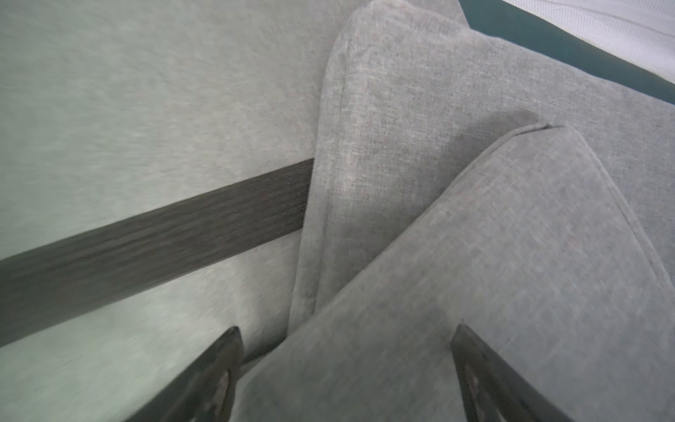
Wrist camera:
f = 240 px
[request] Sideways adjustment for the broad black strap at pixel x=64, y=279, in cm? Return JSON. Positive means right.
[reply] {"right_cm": -13.3}
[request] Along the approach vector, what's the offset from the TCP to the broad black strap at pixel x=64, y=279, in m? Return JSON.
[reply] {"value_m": 0.023}
